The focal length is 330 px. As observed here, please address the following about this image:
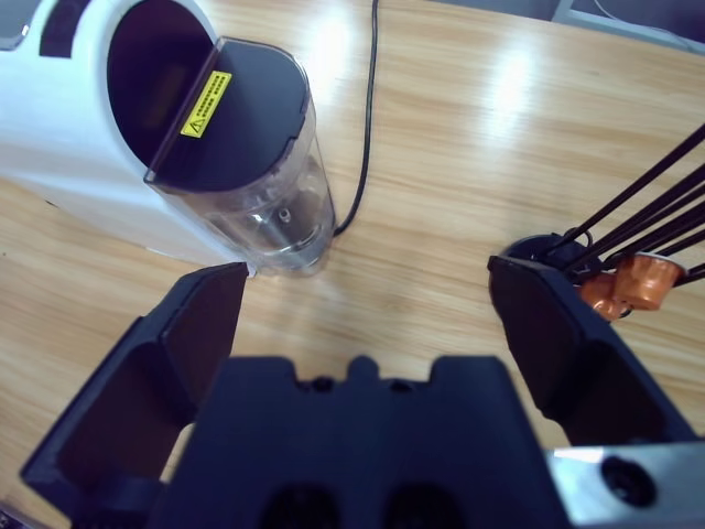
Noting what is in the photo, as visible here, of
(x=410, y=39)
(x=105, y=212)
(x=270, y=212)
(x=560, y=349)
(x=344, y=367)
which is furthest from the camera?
(x=410, y=39)

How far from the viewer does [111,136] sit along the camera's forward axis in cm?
15.3

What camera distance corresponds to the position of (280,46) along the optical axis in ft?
1.385

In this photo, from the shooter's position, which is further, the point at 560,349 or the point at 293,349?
the point at 293,349

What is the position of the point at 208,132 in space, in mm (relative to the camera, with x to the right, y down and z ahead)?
(-84, -81, 179)

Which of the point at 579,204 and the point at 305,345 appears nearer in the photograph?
the point at 305,345

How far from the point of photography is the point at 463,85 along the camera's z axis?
1.276ft

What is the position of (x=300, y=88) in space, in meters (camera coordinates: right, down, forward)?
(-0.035, -0.108, 0.184)

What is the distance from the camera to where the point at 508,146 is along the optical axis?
14.27 inches

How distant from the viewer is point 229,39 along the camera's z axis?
19.8 cm

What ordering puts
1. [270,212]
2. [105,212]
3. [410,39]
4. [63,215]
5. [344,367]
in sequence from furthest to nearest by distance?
[410,39]
[63,215]
[344,367]
[105,212]
[270,212]

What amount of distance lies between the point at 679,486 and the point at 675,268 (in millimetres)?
185

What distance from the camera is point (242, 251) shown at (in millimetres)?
272

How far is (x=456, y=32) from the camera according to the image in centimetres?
41.3

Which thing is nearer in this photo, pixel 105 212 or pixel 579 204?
pixel 105 212

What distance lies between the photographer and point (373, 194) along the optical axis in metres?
0.354

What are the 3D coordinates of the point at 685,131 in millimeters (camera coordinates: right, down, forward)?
(367, -169, 357)

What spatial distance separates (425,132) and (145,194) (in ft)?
0.972

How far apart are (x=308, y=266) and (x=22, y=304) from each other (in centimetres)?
31.7

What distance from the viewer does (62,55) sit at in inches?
5.27

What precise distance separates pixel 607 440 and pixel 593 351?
0.76 inches

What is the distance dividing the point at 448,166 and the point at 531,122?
4.37 inches

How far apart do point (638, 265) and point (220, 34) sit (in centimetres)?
53.6
